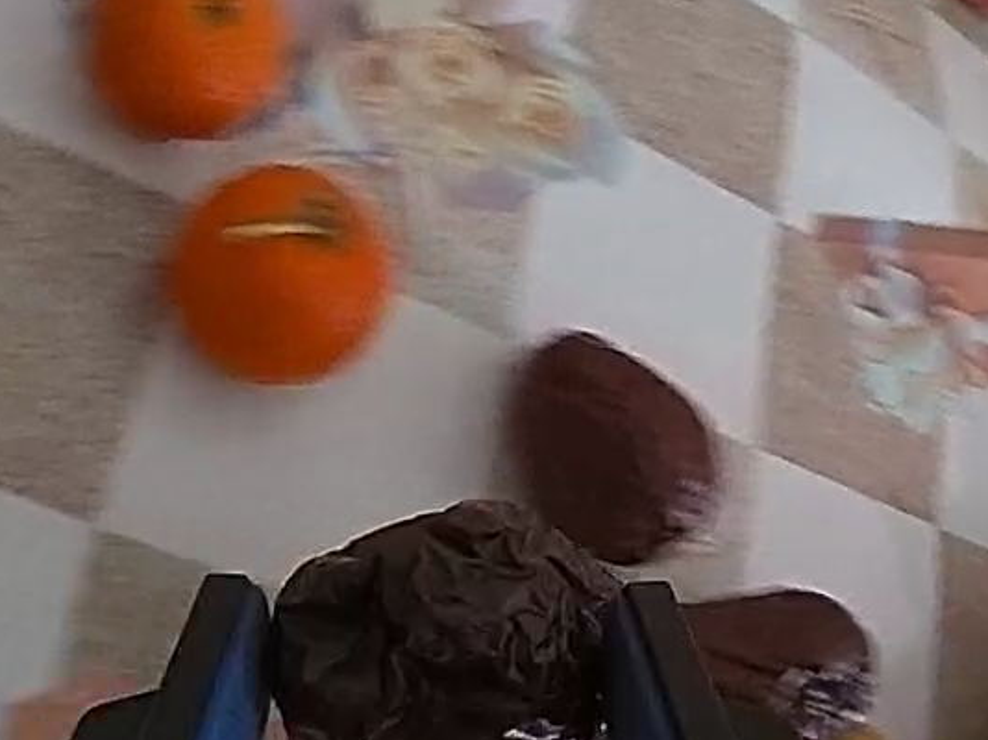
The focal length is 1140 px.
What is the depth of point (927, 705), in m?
0.247
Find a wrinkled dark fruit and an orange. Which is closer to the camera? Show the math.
Wrinkled dark fruit: at (439, 687), depth: about 11.0 cm
Orange: at (285, 261), depth: about 17.4 cm
Comparison: 11.0 < 17.4
Closer to the camera: wrinkled dark fruit
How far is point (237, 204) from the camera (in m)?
0.177
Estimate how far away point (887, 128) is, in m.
0.306
